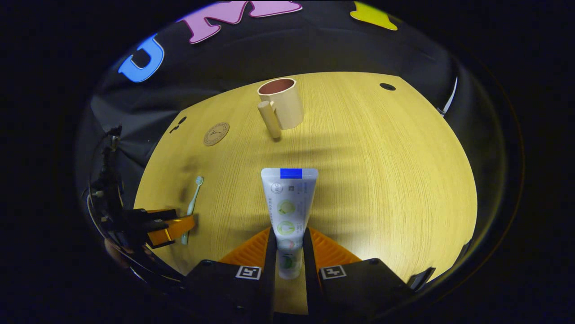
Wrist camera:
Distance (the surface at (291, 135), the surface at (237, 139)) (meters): 0.14
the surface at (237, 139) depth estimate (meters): 0.34
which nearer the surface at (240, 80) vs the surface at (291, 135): surface at (291, 135)
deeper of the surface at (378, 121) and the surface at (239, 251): surface at (378, 121)
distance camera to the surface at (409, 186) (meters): 0.18
